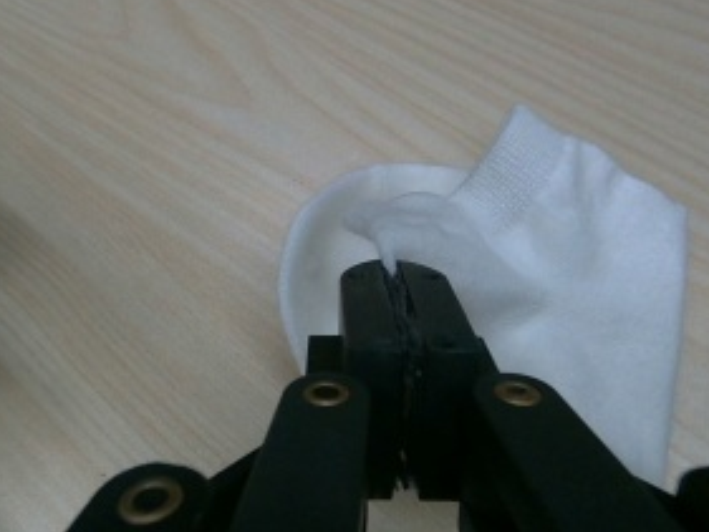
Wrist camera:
**Question:** What distance separates the spot at pixel 79,414 from the camera, in cm?
**Answer:** about 13.4 cm

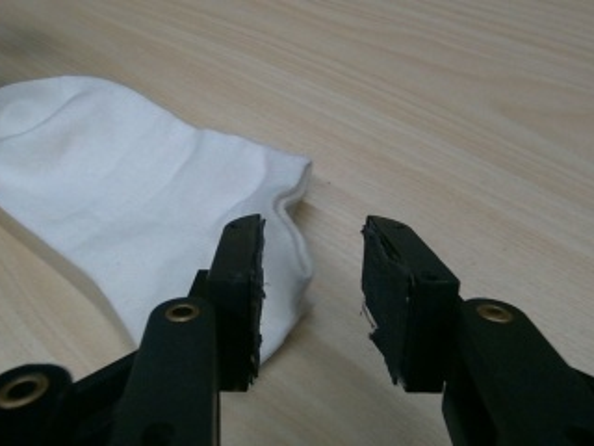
**Question:** What distance separates the spot at pixel 123,153 from the camera, in cm?
**Answer:** about 18.1 cm

